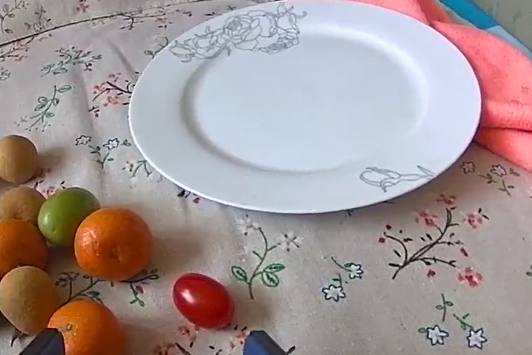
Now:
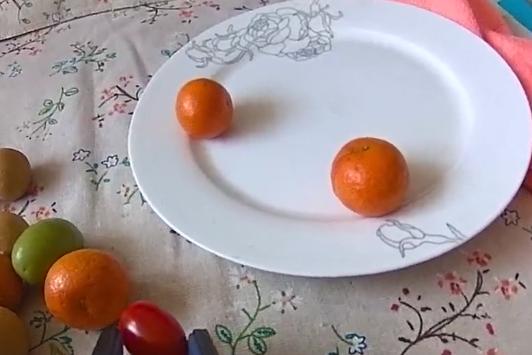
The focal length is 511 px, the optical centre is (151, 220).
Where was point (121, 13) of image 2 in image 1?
[99, 22]
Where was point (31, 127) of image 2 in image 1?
[29, 121]
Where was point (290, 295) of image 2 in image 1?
[292, 236]
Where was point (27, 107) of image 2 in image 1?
[22, 104]
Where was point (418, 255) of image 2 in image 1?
[397, 189]
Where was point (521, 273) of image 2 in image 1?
[483, 208]
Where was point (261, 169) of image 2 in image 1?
[251, 140]
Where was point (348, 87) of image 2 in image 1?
[317, 72]
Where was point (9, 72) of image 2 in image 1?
out of view
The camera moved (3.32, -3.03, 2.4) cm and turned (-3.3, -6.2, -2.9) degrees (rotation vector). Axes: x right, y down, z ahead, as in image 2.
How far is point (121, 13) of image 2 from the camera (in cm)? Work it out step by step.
In image 1: (99, 22)
Lens distortion: too large to triangulate
Depth by eye: about 38.2 cm
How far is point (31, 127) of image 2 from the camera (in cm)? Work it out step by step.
In image 1: (29, 121)
Lens distortion: small
Corrected for the turn = (29, 121) rotated by (3.3, 6.2, 2.9) degrees = (91, 88)
Parallax in x = 91 - 31 = 60 px
Pixels from centre = 91 - 151 = -60 px
Depth = (focal length * move right - pixels from centre * move ahead) / parallax = (511 * 3.32 - (-60) * 2.4) / 60 = (1696.52 - (-144)) / 60 = 1840.52 / 60 = 30.7 cm
